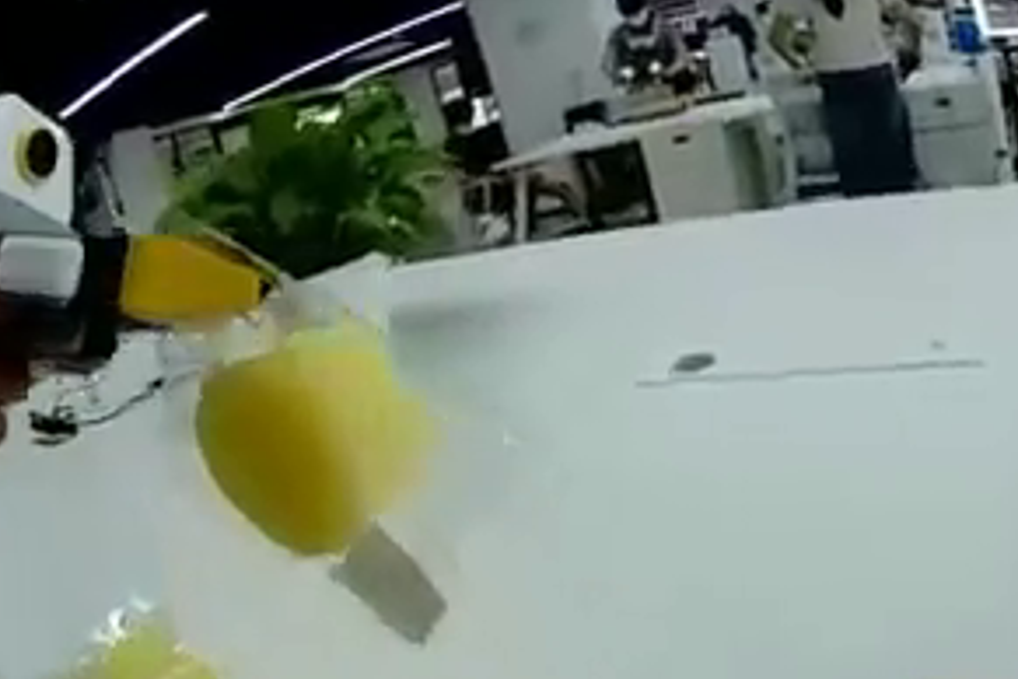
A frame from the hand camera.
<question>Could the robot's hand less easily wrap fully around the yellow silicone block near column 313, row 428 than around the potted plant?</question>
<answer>No</answer>
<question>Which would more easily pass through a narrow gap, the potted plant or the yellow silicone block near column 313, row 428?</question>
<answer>The yellow silicone block</answer>
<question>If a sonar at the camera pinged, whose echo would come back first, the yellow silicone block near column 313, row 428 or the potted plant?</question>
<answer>The yellow silicone block</answer>
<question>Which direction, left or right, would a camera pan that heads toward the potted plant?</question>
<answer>Left</answer>
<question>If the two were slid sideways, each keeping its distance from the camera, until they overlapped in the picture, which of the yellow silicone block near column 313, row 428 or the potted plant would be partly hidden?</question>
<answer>The potted plant</answer>
